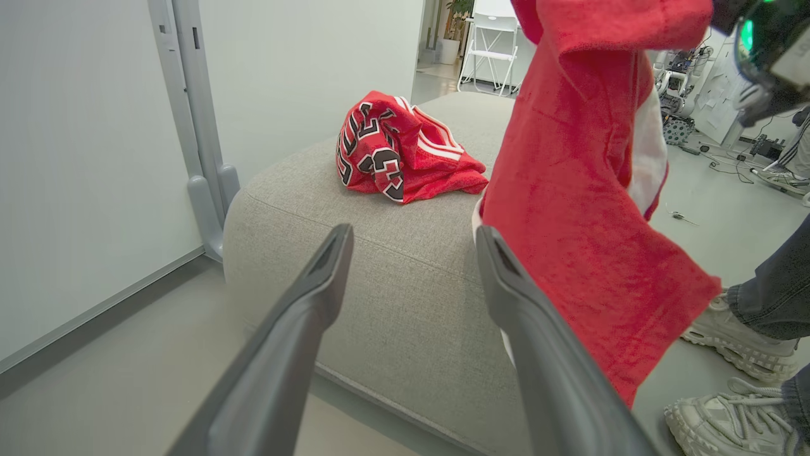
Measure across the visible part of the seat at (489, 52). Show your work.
Real size ~ 49.4 cm
Edge pixels: (467, 50), (516, 56)
Size in the image = sqrt((516 - 467)**2 + (56 - 50)**2) = 49 px
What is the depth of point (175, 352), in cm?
55.9
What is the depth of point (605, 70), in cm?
16.7
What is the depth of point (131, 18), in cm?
44.3
